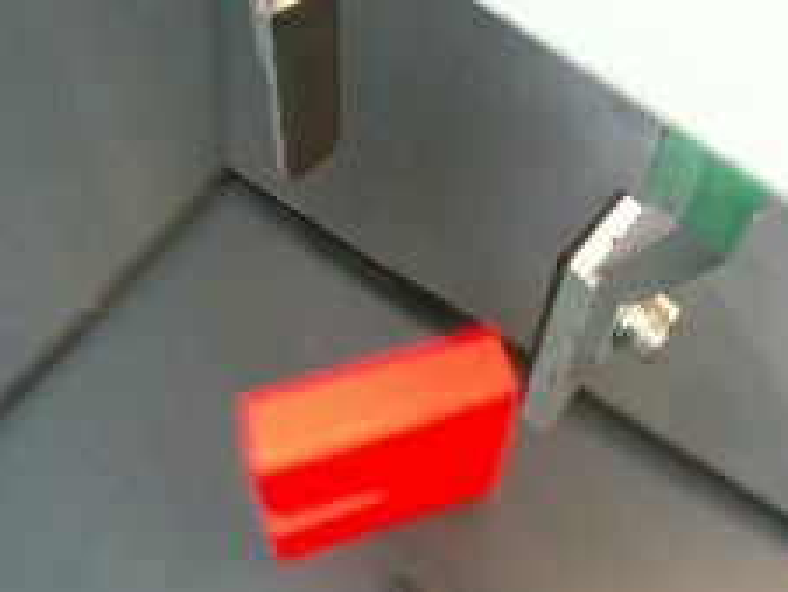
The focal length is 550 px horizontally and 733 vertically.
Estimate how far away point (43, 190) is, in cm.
28.3
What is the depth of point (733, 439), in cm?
24.5
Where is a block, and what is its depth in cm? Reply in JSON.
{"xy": [376, 446], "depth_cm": 20.1}
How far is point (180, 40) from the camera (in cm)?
33.2
